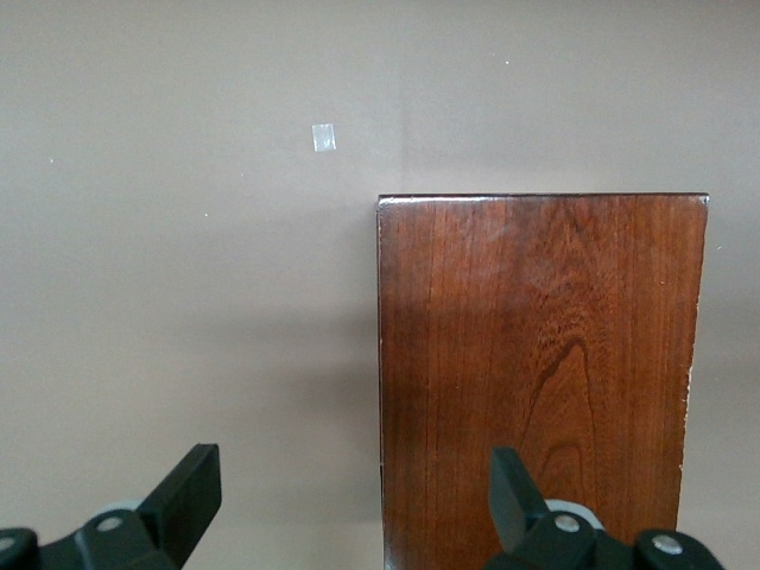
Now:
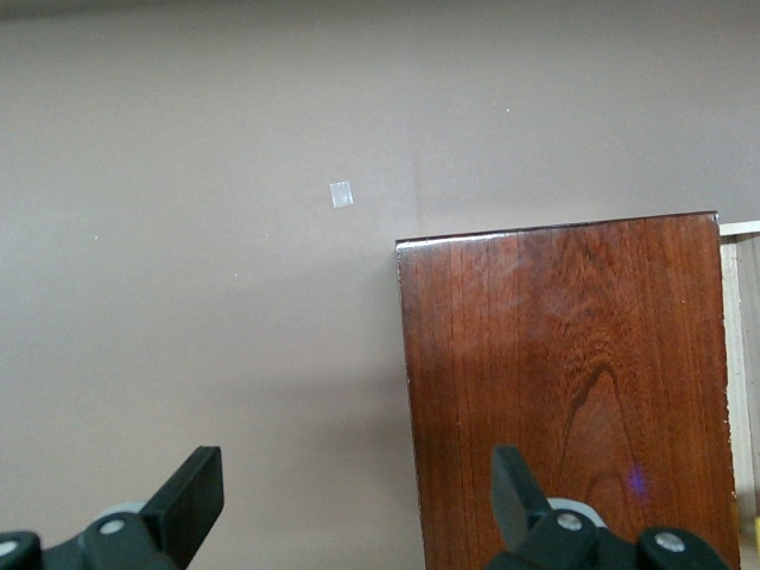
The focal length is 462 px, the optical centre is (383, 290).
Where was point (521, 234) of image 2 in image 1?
[510, 200]
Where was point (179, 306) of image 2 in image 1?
[144, 243]
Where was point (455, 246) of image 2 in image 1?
[441, 206]
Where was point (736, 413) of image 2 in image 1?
[692, 391]
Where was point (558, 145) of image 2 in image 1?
[555, 106]
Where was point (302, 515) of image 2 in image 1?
[264, 460]
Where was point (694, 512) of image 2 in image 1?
[641, 481]
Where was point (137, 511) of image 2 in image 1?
on the gripper
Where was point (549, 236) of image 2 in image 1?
[538, 205]
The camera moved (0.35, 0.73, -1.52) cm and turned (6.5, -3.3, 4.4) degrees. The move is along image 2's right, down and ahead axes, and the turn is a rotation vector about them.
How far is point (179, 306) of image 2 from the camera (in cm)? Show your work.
In image 1: (144, 243)
Lens distortion: small
Without the rotation = (144, 243) rotated by (-6.5, 3.3, -4.4) degrees = (177, 313)
Shift in y = 313 - 306 = 7 px, too small to triangulate
Depth by eye ≈ 57.9 cm
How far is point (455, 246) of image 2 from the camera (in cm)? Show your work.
In image 1: (441, 206)
Lens distortion: small
Without the rotation = (441, 206) rotated by (-6.5, 3.3, -4.4) degrees = (463, 254)
Shift in x = 463 - 455 = 8 px, too small to triangulate
Depth by eye ≈ 36.4 cm
